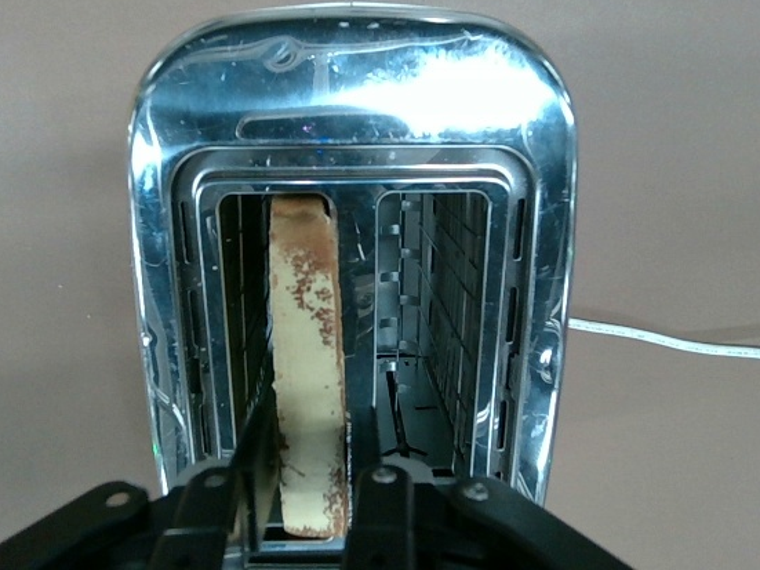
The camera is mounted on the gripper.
Query: Can u tell how long the toast is
Result: 103 millimeters
Query: would the toast be more than 40 millimeters across
Reply YES or NO.
Result: NO
Query: Given the toaster and the toast, return the one closer to the camera.
Result: the toast
Query: The toast at (306, 349) from the toaster at (359, 87), distance?
Result: 80 millimeters
